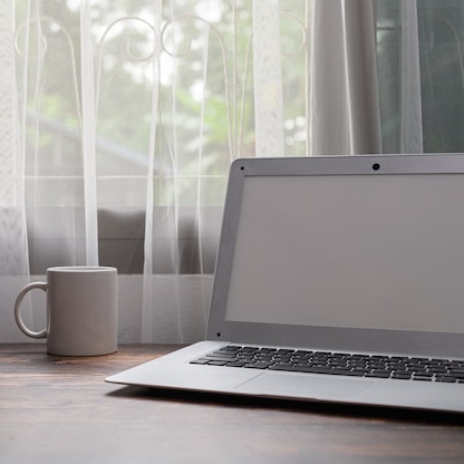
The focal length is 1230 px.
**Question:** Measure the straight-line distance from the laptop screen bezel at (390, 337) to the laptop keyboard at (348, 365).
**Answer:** That's roughly 0.3 ft.

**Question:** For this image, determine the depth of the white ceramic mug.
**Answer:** That's 4.3 ft.

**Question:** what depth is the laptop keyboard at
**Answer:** The camera is 3.8 ft from the laptop keyboard.

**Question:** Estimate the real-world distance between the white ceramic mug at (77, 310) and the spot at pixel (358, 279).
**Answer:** roughly 1.0 ft

